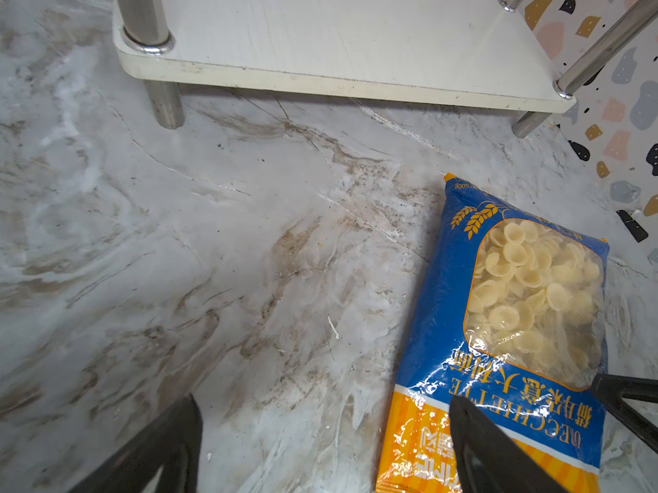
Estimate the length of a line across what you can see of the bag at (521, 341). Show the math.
True size ~ 16.7 cm
Edge pixels: (410, 333), (605, 348)
Size in pixels = sqrt((605 - 410)**2 + (348 - 333)**2) = 196 px
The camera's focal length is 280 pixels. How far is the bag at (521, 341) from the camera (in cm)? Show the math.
Depth = focal length * true size / size in pixels = 280 * 16.7 / 196 = 23.9 cm
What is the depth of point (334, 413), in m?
0.198
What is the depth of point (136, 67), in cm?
18.5
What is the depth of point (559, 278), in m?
0.237
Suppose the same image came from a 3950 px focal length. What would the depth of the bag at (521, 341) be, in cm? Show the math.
Depth = focal length * true size / size in pixels = 3950 * 16.7 / 196 = 336.6 cm
